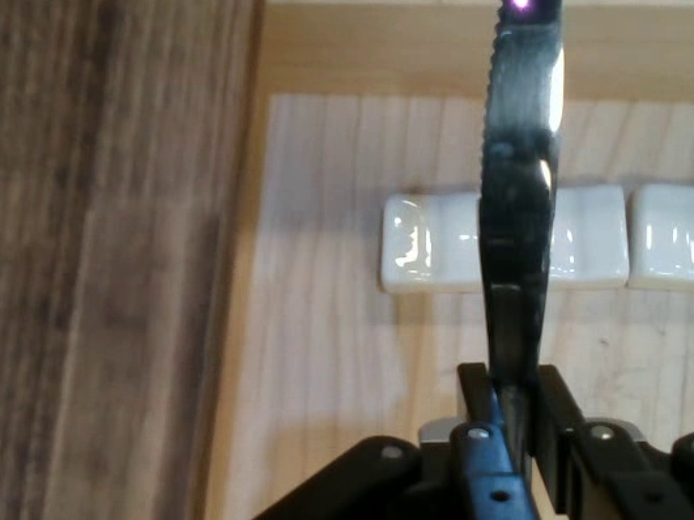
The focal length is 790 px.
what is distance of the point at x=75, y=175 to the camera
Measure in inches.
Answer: approximately 11.7 in
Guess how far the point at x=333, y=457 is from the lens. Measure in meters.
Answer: approximately 0.383 m
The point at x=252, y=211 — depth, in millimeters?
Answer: approximately 415 mm
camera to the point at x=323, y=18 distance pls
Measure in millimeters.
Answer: approximately 352 mm
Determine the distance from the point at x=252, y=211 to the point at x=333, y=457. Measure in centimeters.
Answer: approximately 13.3 cm
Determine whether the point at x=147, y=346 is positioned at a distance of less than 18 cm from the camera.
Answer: no
